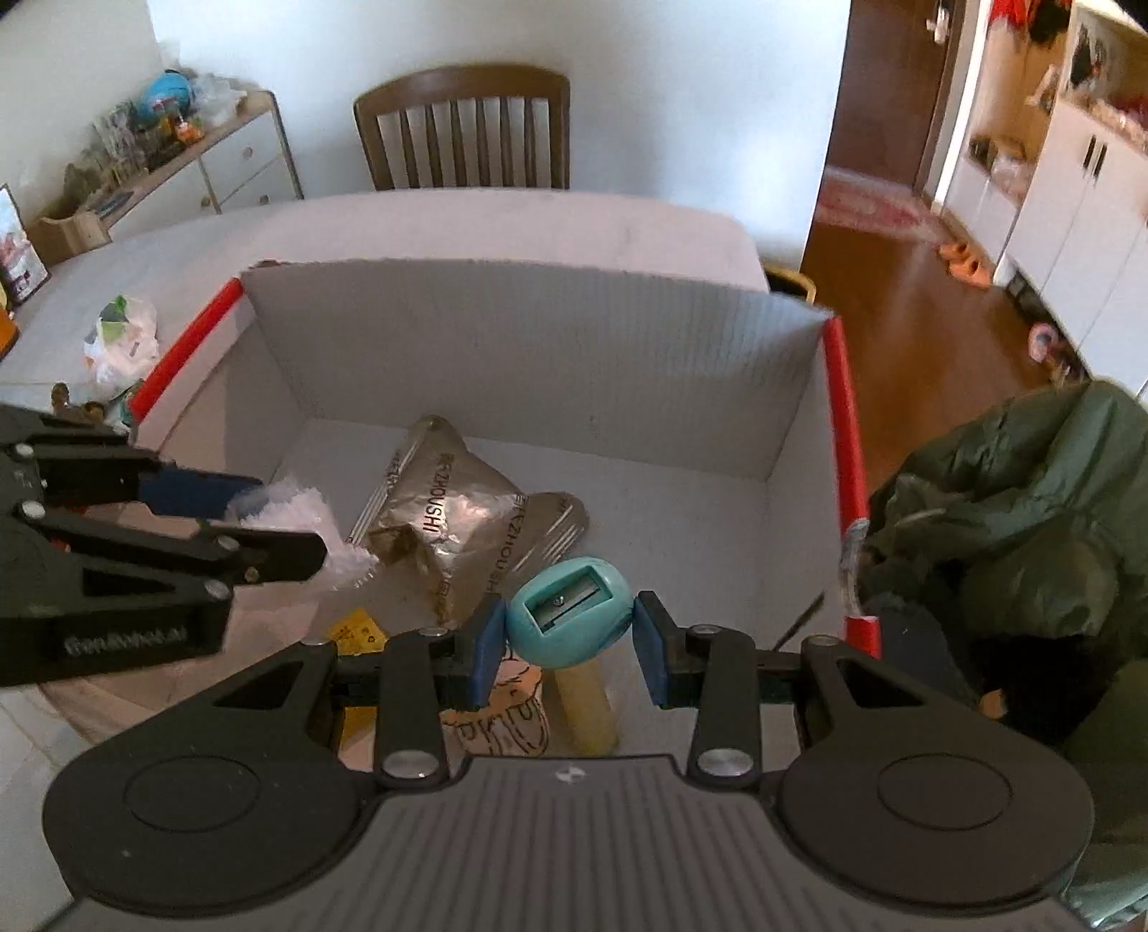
Prompt: Quick check: width of the teal pencil sharpener? A rough figure will do.
Response: About 34 mm.

Prompt: I want the one farther from the camera, the teal pencil sharpener or the patterned rug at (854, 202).
Response: The patterned rug.

